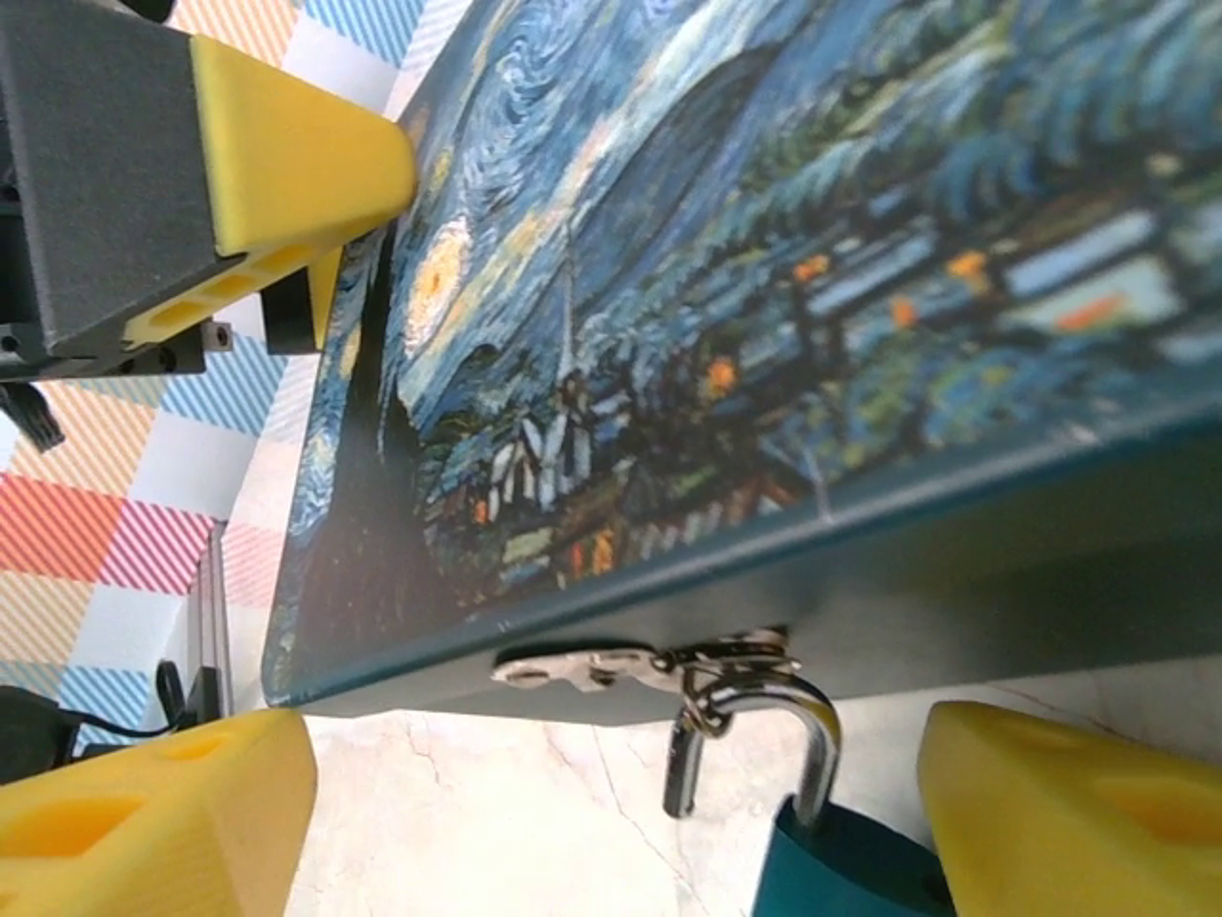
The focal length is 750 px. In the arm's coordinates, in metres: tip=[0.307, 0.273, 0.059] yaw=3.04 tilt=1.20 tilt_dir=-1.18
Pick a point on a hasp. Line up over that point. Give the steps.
Hasp: pixel (611, 669)
Where the gripper would land: (849, 772)
Error right in the picture ≈ 0.015 m (as if seen from straight overhead; perspective puts the point's pixel left of the landing spot)
Error up in the picture ≈ 0.005 m
Picture right, in the arm's axes = (cos(yaw), sin(yaw)) = (cos(3.04), sin(3.04)) = (-0.995, 0.101)
Picture up, in the arm's axes = (-sin(yaw), cos(yaw)) = (-0.101, -0.995)
Move = error right · picture right + error up · picture up = 0.015 · (-0.995, 0.101) + 0.005 · (-0.101, -0.995) = (-0.015, -0.003) m
New position = tip + move = (0.307, 0.273) + (-0.015, -0.003) = (0.292, 0.270) m
Length of the move = √((-0.015)² + (-0.003)²) = 0.015 m
Lined up before the move (within 0.02 m)? 0.015 < 0.02, so yes
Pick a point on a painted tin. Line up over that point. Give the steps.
Painted tin: pixel (802, 287)
Where the gripper would land: (849, 772)
Error right in the picture ≈ 0.053 m (as if seen from straight overhead; perspective puts the point's pixel left of the landing spot)
Error up in the picture ≈ 0.021 m
Picture right, in the arm's axes = (cos(yaw), sin(yaw)) = (cos(3.04), sin(3.04)) = (-0.995, 0.101)
Picture up, in the arm's axes = (-sin(yaw), cos(yaw)) = (-0.101, -0.995)
Move = error right · picture right + error up · picture up = 0.053 · (-0.995, 0.101) + 0.021 · (-0.101, -0.995) = (-0.055, -0.016) m
New position = tip + move = (0.307, 0.273) + (-0.055, -0.016) = (0.252, 0.257) m
Length of the move = √((-0.055)² + (-0.016)²) = 0.057 m
Lined up before the move (within 0.02 m)? 0.057 ≥ 0.02, so no
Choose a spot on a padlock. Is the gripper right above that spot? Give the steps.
Padlock: pixel (841, 875)
Where the gripper would land: (849, 772)
Error right in the picture ≈ 0.014 m
Error up in the picture ≈ -0.015 m
Picture right, in the arm's axes = (cos(yaw), sin(yaw)) = (cos(3.04), sin(3.04)) = (-0.995, 0.101)
Picture up, in the arm's axes = (-sin(yaw), cos(yaw)) = (-0.101, -0.995)
Move = error right · picture right + error up · picture up = 0.014 · (-0.995, 0.101) + (-0.015) · (-0.101, -0.995) = (-0.012, 0.016) m
New position = tip + move = (0.307, 0.273) + (-0.012, 0.016) = (0.295, 0.289) m
Length of the move = √((-0.012)² + 0.016²) = 0.02000 m
Lined up (within 0.02 m)? 0.02000 ≥ 0.02, so no
